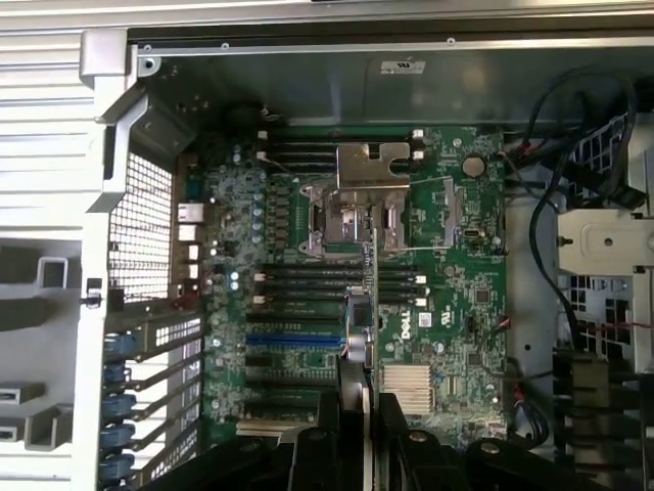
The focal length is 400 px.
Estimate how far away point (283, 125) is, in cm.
39.5
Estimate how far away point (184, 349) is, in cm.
35.0
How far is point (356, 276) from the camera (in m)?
0.385
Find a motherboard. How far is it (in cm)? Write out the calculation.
Position in the image: (291, 212)
Opposite edges: (200, 286), (505, 286)
Size in pixels = 505 - 200 = 305 px
Real size ≈ 29.2 cm
Depth = focal length * real size / size in pixels = 400 * 29.2 / 305 = 38.3 cm
